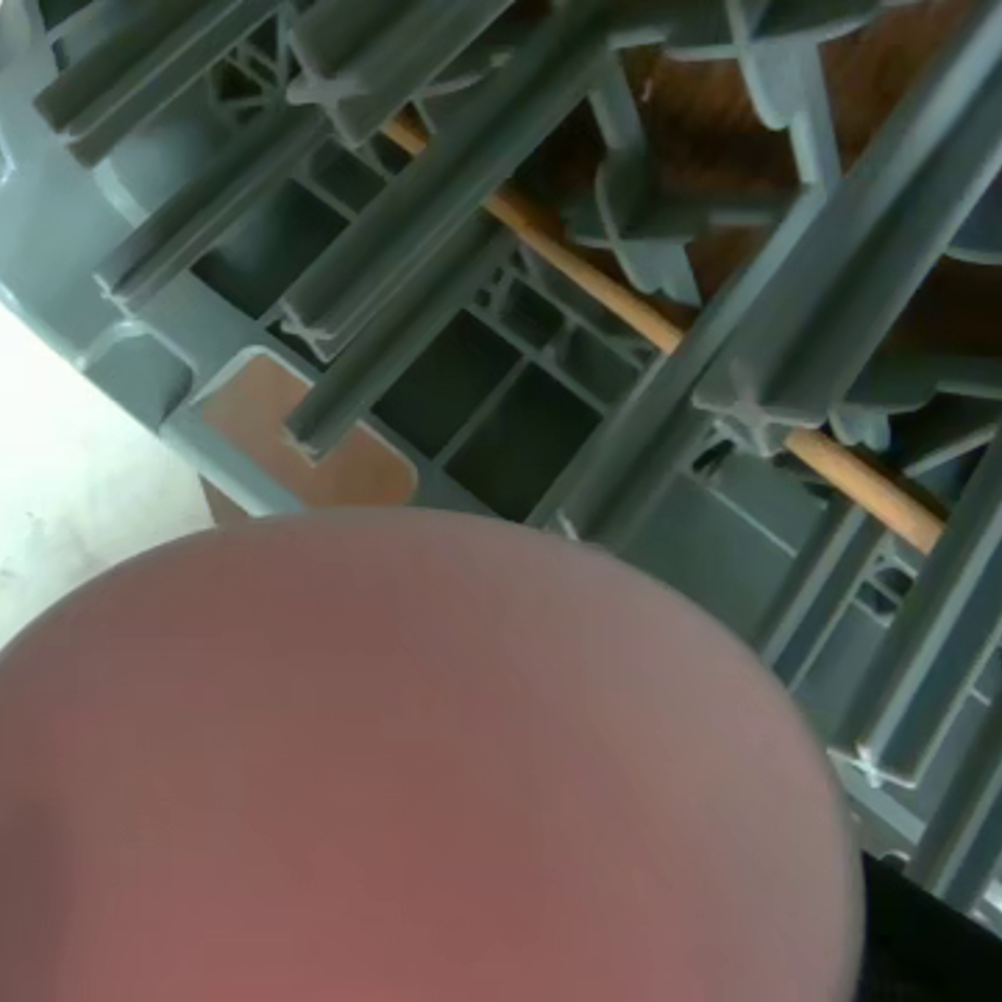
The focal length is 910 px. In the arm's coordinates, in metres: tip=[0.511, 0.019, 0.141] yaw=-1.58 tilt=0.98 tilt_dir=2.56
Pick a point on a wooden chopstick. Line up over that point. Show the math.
Wooden chopstick: pixel (839, 468)
Where the gripper would land: (959, 64)
Offset right in the image ≈ 0.030 m (measured in the arm's xy plane; from this camera angle, the point appears left of the landing spot)
Offset up in the image ≈ -0.070 m
Image right, in the arm's axes = (cos(yaw), sin(yaw)) = (cos(-1.58), sin(-1.58)) = (-0.009, -1.000)
Image up, in the arm's axes = (-sin(yaw), cos(yaw)) = (1.000, -0.009)
Move = offset right × image right + offset up × image up = 0.030 × (-0.009, -1.000) + (-0.070) × (1.000, -0.009) = (-0.070, -0.029) m
New position = tip + move = (0.511, 0.019) + (-0.070, -0.029) = (0.441, -0.010) m
Length of the move = √((-0.070)² + (-0.029)²) = 0.076 m
Lined up before the move (within 0.02 m)? 0.076 ≥ 0.02, so no
